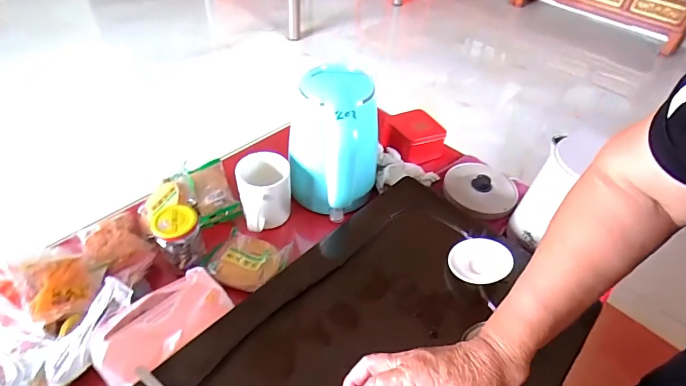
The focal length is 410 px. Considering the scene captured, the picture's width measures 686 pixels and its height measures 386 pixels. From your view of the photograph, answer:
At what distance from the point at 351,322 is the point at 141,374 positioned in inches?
9.78

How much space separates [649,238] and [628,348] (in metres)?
0.98

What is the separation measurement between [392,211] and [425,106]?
1.84 metres

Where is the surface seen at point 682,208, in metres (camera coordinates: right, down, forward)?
(0.276, 0.013, 0.331)

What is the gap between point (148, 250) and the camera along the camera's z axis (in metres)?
0.61

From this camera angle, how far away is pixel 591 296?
35.6cm

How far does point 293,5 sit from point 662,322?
216.3 centimetres

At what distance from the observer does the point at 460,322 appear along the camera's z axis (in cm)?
53.9

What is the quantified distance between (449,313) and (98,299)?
42.7cm

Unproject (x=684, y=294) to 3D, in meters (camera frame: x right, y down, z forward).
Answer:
(0.890, 0.266, 1.060)

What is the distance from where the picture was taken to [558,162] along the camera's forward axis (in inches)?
23.16

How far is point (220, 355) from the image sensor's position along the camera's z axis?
47.8 centimetres

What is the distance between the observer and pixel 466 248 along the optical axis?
60.1 centimetres

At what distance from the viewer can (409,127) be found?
79.9cm

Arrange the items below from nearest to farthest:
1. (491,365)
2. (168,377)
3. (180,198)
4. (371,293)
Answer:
(491,365), (168,377), (371,293), (180,198)

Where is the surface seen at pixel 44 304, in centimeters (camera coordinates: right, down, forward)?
(-34.4, 12.9, 46.9)

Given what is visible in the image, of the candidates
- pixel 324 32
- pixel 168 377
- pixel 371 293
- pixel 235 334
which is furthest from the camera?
pixel 324 32

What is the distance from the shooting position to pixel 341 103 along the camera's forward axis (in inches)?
23.59

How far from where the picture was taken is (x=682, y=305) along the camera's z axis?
1.07m

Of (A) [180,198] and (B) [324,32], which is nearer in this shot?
(A) [180,198]

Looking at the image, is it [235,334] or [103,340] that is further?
[235,334]

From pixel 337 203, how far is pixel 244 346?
0.805ft

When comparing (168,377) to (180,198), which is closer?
(168,377)
